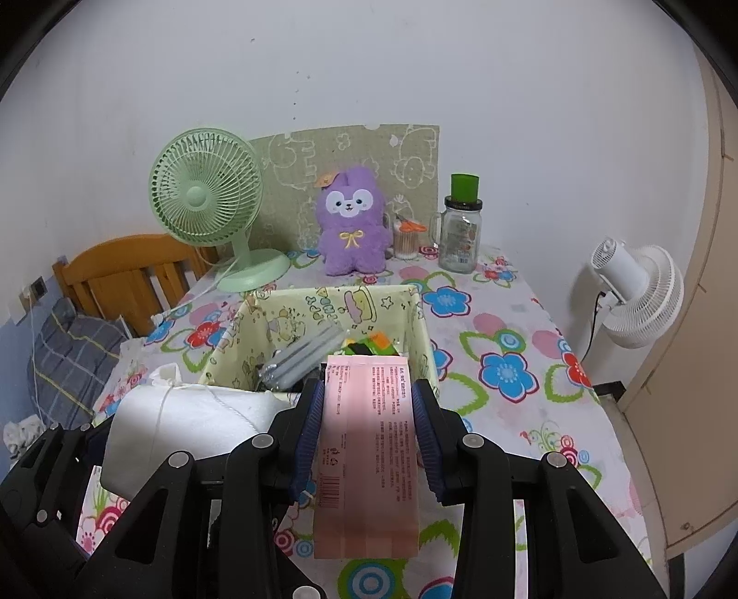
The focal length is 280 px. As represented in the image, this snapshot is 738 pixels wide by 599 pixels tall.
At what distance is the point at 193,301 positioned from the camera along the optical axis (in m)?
0.503

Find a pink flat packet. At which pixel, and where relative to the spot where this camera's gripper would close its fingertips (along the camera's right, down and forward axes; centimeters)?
(366,443), offset (-0.1, 1.3, -2.6)

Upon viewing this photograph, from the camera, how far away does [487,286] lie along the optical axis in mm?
485

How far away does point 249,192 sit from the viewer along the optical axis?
40.5 centimetres

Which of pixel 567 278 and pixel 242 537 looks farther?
pixel 567 278

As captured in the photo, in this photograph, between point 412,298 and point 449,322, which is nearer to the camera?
point 412,298

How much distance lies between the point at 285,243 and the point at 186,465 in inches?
25.77

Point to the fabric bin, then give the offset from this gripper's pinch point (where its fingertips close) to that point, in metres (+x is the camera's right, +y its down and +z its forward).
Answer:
[258, 318], offset (-0.129, -0.033, 0.191)

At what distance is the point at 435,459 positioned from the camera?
76 mm

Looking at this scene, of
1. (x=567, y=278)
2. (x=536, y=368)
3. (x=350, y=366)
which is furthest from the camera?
(x=567, y=278)

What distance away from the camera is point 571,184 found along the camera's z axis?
513 mm

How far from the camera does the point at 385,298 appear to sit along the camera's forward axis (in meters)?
0.314

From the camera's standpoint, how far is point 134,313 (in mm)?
759

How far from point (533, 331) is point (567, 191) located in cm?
44.1

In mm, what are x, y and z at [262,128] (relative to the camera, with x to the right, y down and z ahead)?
(-228, -409, 492)

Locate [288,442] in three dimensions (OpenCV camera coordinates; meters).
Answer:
(-0.023, 0.038, 0.076)

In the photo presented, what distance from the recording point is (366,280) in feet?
1.707

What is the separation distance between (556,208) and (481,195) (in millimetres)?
213

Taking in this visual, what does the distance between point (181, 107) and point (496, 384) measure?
2.796 feet

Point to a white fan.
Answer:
(641, 295)
